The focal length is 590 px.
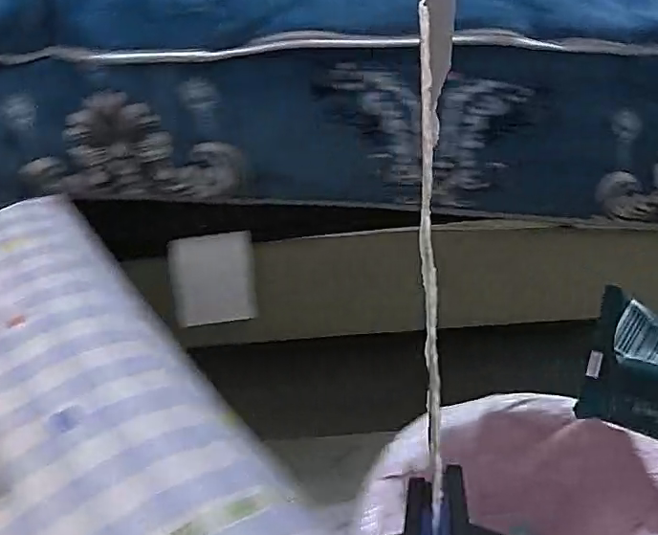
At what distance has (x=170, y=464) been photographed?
0.240 m

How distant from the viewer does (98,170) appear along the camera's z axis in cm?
54.3

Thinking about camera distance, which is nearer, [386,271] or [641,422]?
[641,422]

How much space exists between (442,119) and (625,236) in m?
0.302

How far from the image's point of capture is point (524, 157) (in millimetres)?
556

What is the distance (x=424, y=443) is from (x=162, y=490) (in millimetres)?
246

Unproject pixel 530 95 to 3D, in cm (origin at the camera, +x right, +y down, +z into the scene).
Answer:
(18.2, -16.7, 51.6)

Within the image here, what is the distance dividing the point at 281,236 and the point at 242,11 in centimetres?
24.8

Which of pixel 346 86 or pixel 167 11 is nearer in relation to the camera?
pixel 167 11

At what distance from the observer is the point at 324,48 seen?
1.573 ft

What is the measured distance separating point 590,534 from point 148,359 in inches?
16.70

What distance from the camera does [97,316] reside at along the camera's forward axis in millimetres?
329

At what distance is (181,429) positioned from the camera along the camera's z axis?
0.261 meters

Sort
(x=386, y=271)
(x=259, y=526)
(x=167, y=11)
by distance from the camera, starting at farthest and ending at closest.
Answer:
(x=386, y=271), (x=167, y=11), (x=259, y=526)

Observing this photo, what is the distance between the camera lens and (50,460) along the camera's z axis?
23.7cm

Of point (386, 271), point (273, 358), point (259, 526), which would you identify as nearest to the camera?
point (259, 526)

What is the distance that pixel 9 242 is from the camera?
15.50 inches

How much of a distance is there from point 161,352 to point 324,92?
285 mm

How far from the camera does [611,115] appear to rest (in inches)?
20.80

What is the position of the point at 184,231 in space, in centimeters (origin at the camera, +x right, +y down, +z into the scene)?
(-15.3, -4.0, 60.8)

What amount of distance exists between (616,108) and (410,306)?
33.4cm

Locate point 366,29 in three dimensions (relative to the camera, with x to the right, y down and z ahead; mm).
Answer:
(25, -203, 473)

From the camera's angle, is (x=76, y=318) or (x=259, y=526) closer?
(x=259, y=526)
